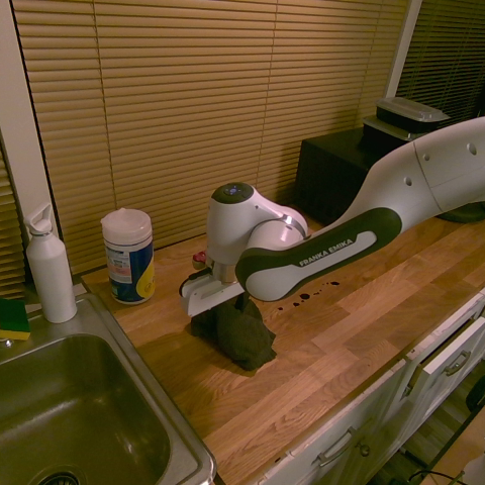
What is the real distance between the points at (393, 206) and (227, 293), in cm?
38.5
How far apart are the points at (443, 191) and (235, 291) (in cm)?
43.7
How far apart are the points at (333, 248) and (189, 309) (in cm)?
32.8
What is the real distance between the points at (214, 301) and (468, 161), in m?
0.498
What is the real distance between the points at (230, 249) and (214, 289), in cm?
11.6
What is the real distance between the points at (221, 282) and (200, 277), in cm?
4.7
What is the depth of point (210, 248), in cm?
73.2
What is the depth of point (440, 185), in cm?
51.9
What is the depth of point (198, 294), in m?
0.755
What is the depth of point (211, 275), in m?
0.766
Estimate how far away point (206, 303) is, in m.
0.788
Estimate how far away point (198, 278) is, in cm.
75.1
